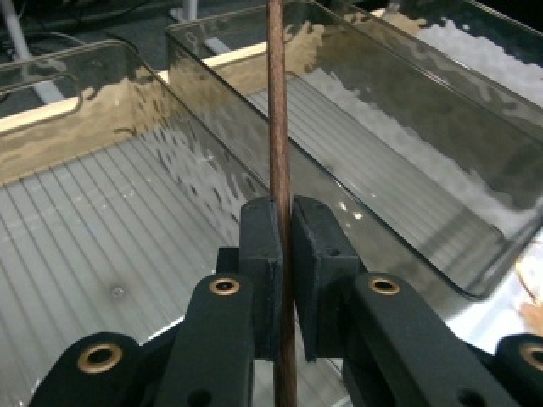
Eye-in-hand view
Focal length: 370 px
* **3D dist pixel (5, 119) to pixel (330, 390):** 25.9 cm
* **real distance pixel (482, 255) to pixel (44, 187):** 31.9 cm
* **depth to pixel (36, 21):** 146.2 cm
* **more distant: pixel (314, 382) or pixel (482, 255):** pixel (482, 255)
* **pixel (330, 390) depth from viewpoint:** 20.2 cm
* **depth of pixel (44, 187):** 24.3 cm
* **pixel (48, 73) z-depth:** 22.1 cm
